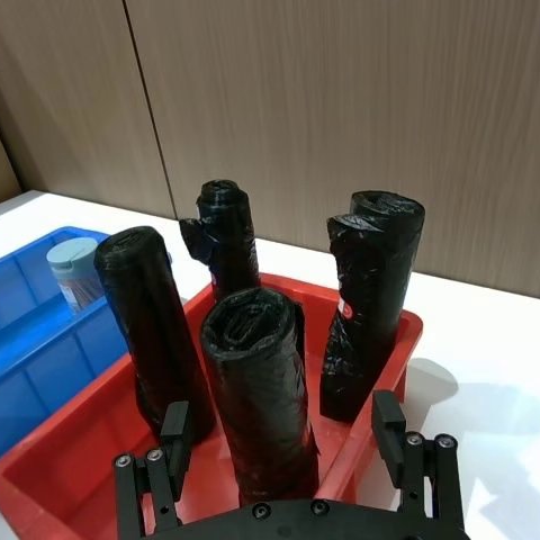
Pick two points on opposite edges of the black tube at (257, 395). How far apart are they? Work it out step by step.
True size ≈ 4.2 cm
Endpoints: (215, 400), (306, 390)
Size in the image = √((306 − 215)² + (400 − 390)²) = 92 px
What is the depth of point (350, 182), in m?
0.48
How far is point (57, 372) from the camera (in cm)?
35.5
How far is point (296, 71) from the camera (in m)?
0.45
